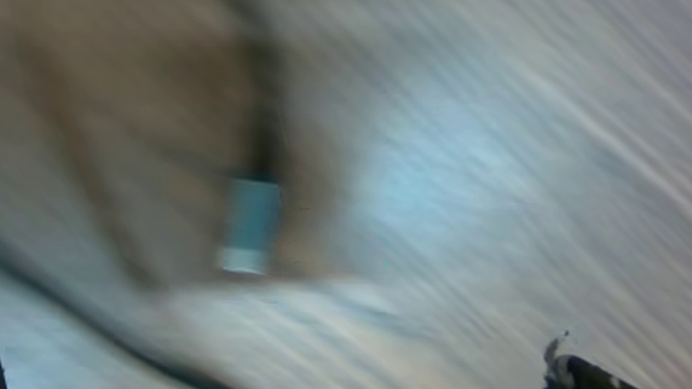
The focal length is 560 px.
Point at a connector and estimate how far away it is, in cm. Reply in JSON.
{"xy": [256, 193], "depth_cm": 16.4}
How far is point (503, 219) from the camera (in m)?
0.173
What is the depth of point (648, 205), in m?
0.178
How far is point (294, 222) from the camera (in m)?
0.167
